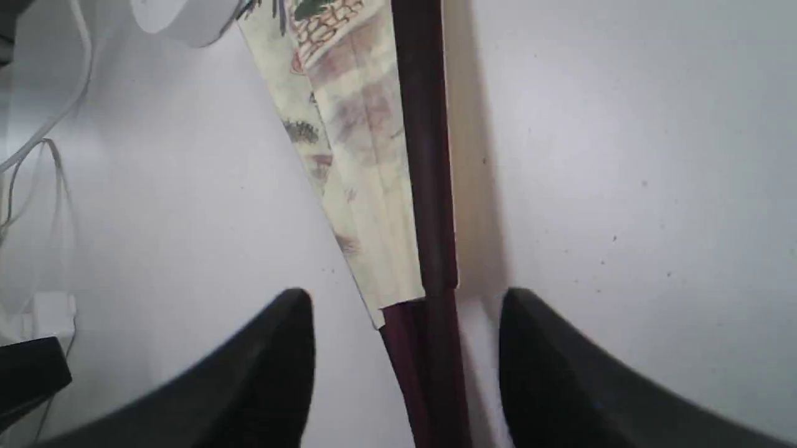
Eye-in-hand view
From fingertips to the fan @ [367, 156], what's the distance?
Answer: 10.5cm.
